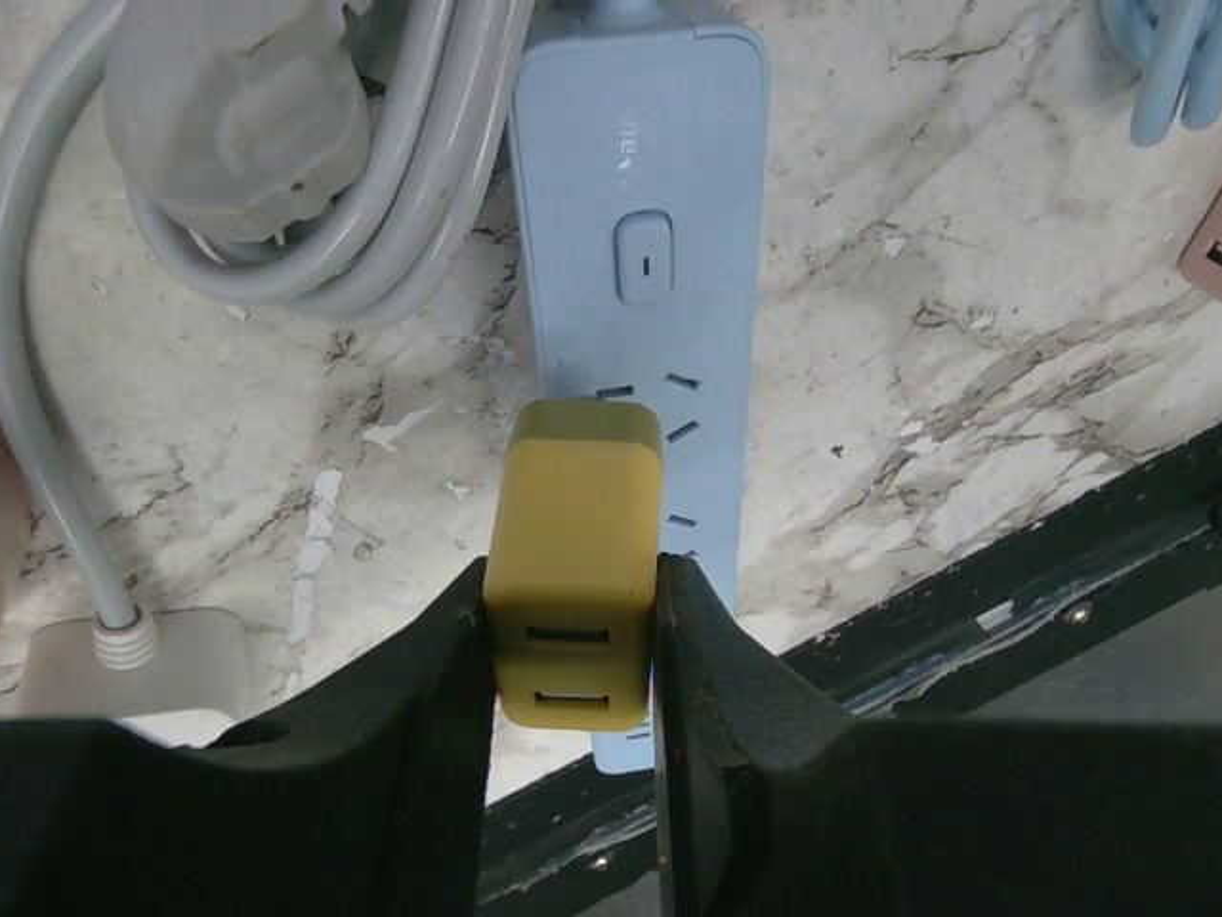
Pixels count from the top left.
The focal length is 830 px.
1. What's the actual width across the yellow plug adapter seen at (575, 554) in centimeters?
A grasp on the yellow plug adapter seen at (575, 554) requires a jaw opening of about 2.5 centimeters.
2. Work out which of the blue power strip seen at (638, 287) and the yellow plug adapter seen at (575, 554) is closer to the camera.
Measured from the camera, the closer of the blue power strip seen at (638, 287) and the yellow plug adapter seen at (575, 554) is the yellow plug adapter.
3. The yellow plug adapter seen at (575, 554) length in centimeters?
The span of the yellow plug adapter seen at (575, 554) along its longest direction is 5.6 centimeters.
